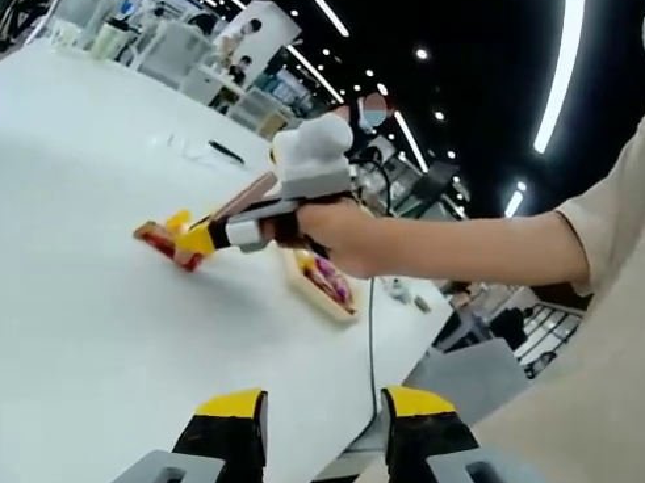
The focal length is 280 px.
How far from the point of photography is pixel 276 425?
0.715ft

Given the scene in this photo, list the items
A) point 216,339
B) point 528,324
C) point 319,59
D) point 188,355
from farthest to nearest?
1. point 319,59
2. point 528,324
3. point 216,339
4. point 188,355

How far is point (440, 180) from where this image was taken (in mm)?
2210

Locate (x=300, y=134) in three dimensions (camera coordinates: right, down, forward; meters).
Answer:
(-0.019, -0.095, 0.234)

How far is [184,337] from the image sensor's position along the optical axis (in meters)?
0.223

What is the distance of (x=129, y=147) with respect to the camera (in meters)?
0.370

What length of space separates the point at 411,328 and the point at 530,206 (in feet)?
14.483

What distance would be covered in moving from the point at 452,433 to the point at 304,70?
623.7 cm

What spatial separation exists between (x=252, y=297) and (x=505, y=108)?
3840 millimetres

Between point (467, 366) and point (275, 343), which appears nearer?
point (275, 343)

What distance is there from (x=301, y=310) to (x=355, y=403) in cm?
16.0

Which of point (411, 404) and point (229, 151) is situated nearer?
point (411, 404)

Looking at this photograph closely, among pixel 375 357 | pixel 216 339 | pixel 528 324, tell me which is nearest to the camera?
pixel 216 339

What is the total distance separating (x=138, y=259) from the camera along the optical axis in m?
0.245

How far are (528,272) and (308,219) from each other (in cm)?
23.4

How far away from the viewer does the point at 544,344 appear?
374.3cm

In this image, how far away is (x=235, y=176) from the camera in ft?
2.078

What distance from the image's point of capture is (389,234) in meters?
0.251

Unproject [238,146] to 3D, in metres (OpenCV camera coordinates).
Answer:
(-0.277, -0.320, 0.862)

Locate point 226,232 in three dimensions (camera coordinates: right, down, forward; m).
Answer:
(-0.090, -0.009, 0.251)

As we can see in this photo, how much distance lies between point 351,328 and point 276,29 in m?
5.729

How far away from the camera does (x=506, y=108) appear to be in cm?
268.7

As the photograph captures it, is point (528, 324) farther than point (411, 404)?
Yes
